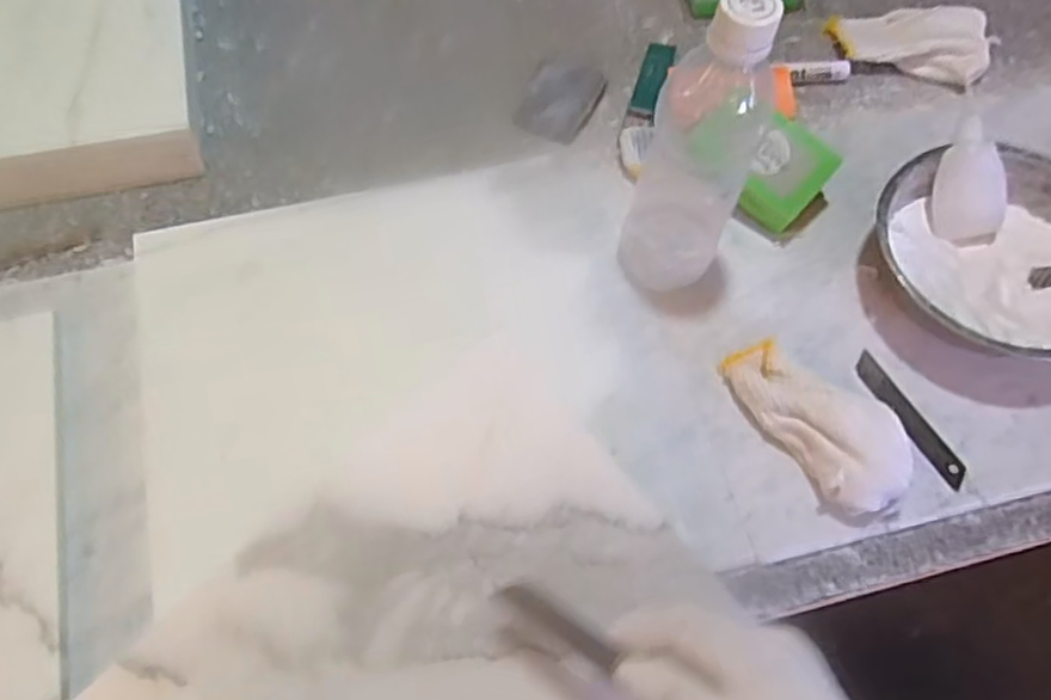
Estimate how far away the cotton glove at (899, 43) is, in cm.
63.7
